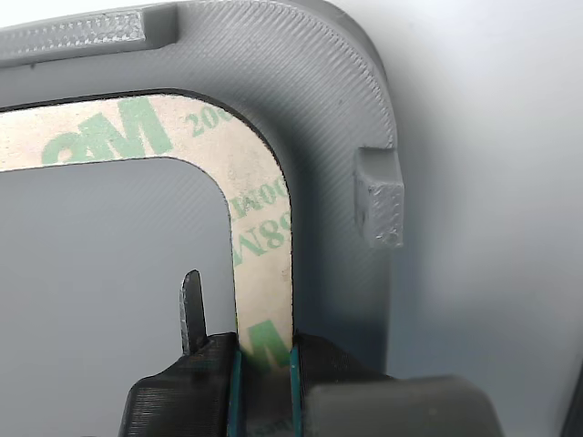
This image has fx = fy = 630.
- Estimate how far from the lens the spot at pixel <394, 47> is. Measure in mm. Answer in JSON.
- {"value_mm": 165}
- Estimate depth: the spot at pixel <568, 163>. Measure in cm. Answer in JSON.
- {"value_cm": 17.4}
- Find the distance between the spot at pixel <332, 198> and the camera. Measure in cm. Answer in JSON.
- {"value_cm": 12.9}
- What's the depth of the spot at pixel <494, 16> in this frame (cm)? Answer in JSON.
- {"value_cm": 15.8}
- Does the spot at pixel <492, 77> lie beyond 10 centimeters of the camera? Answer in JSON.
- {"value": true}
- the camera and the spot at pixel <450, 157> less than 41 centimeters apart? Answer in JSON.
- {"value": true}
